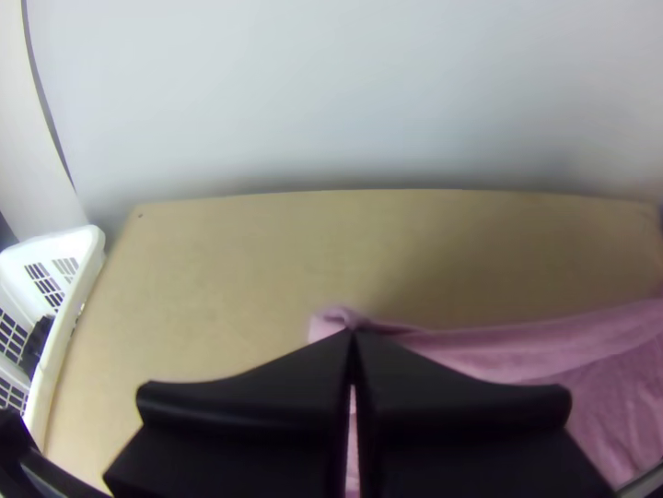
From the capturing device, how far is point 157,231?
0.378 meters

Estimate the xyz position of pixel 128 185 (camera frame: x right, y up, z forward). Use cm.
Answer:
(-49.6, 15.4, 64.9)

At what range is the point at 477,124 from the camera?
0.526m

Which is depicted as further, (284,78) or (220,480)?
(284,78)

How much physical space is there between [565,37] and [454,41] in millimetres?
239

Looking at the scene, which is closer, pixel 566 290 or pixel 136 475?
pixel 136 475

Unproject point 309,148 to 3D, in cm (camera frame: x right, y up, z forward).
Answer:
(-4.3, 19.2, 58.4)

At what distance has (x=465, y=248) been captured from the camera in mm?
334

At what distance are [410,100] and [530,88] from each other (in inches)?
9.63

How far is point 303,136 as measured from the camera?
568 mm

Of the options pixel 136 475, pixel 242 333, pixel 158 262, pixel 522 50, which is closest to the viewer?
pixel 136 475

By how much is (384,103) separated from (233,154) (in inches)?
12.06

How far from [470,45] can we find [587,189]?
1.557 ft

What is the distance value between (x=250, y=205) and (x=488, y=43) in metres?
0.476

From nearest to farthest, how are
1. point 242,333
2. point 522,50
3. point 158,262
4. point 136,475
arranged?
point 136,475, point 242,333, point 158,262, point 522,50

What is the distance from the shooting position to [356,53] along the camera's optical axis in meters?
0.455

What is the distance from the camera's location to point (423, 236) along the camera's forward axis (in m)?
0.350

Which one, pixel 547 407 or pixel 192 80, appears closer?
pixel 547 407

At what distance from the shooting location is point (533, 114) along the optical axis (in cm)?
49.3

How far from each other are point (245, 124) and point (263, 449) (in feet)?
1.955

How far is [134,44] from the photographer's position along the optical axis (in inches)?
16.44

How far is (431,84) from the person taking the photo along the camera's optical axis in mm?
482

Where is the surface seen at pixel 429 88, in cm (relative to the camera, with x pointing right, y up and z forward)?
(16.8, 28.2, 48.8)
